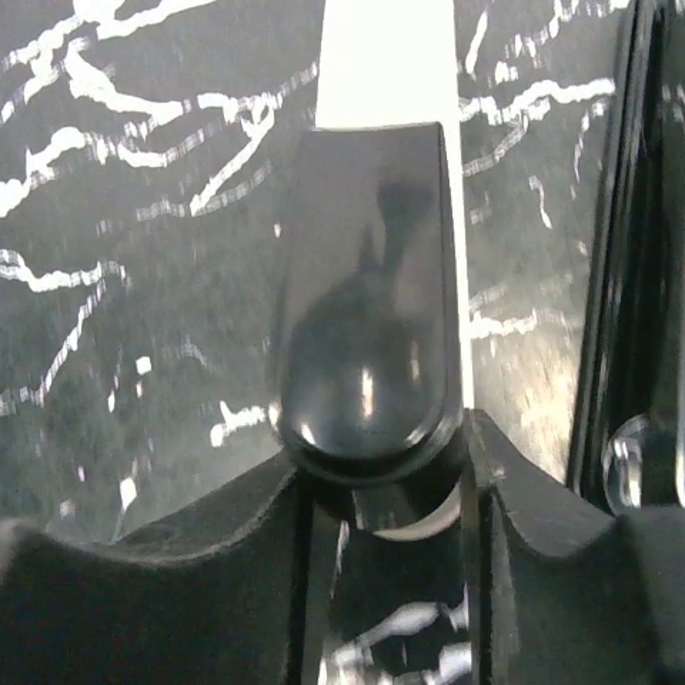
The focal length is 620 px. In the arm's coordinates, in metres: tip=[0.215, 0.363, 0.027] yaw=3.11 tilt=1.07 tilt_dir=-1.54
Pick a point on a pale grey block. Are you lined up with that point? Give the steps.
Pale grey block: pixel (387, 57)
Where the gripper would land if it went straight down: (400, 422)
Error right in the image ≈ 0.001 m
Error up in the image ≈ 0.078 m
Image right, in the arm's axes = (cos(yaw), sin(yaw)) = (cos(3.11), sin(3.11)) = (-1.000, 0.032)
Image up, in the arm's axes = (-sin(yaw), cos(yaw)) = (-0.032, -1.000)
Move = error right × image right + error up × image up = 0.001 × (-1.000, 0.032) + 0.078 × (-0.032, -1.000) = (-0.003, -0.078) m
Goal = tip + move = (0.215, 0.363) + (-0.003, -0.078) = (0.212, 0.285) m
Distance to move = √((-0.003)² + (-0.078)²) = 0.078 m
Lined up (within 0.02 m)? 0.078 ≥ 0.02, so no
